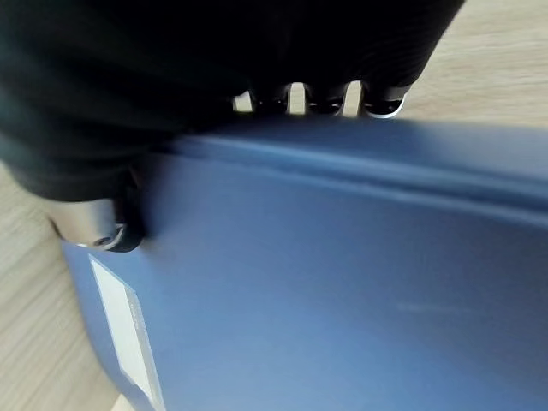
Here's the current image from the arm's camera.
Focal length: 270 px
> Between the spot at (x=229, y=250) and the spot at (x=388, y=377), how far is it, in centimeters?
Roughly 5.6 centimeters in a straight line.
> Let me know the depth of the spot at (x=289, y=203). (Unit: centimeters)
5.9 centimeters from the camera.
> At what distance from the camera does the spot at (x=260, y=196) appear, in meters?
About 0.063 meters from the camera.
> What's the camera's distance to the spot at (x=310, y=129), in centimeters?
Close to 6.7 centimeters.
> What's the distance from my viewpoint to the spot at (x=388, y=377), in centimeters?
Maybe 7.4 centimeters.
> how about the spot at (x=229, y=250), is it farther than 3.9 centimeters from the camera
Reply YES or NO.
YES
